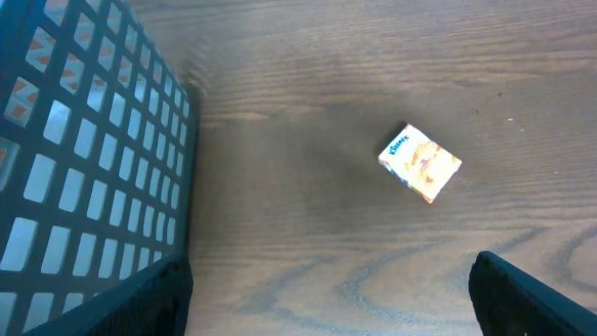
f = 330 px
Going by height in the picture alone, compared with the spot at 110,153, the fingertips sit lower.
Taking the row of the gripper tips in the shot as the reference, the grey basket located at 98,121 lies above it.
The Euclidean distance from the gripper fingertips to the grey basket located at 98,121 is 9 in.
